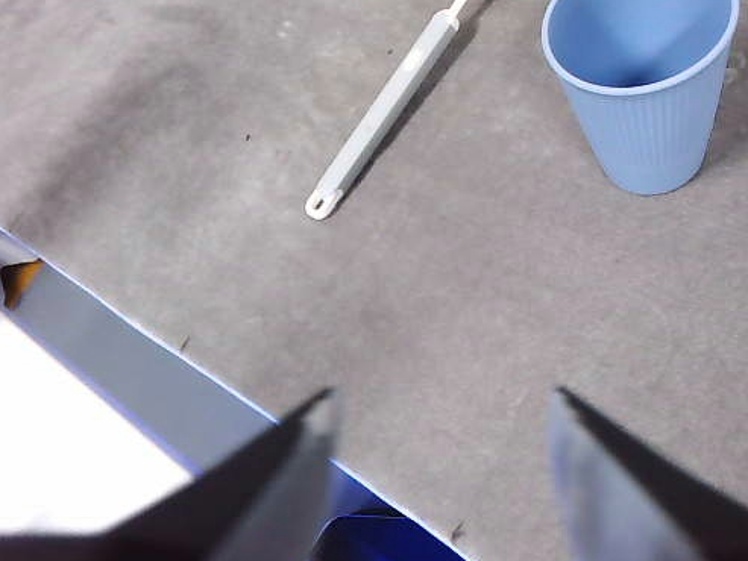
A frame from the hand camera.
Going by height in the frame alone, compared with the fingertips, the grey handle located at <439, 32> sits higher.
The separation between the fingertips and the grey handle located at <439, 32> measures 37.2 cm.
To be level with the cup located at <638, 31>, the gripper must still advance 25.4 cm.
